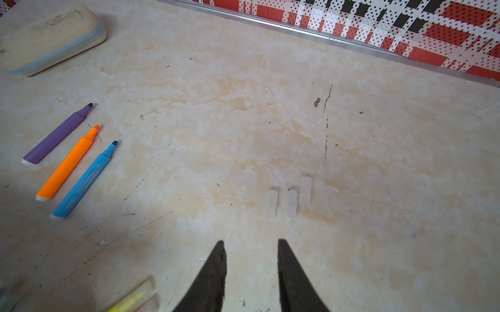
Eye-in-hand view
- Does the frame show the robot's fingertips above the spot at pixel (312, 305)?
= yes
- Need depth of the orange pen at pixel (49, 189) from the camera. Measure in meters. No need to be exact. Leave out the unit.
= 0.25
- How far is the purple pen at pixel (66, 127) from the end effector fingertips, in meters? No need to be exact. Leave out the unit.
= 0.37
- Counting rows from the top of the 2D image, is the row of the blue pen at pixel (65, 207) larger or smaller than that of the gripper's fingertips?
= smaller
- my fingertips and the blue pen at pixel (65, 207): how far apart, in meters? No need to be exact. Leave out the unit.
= 0.30
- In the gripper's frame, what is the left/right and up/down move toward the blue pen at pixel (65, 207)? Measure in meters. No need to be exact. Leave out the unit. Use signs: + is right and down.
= -0.26, 0.08
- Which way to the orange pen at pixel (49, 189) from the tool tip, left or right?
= left
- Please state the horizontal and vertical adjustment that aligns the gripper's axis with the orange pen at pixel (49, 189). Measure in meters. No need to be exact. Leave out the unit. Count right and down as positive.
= -0.29, 0.07
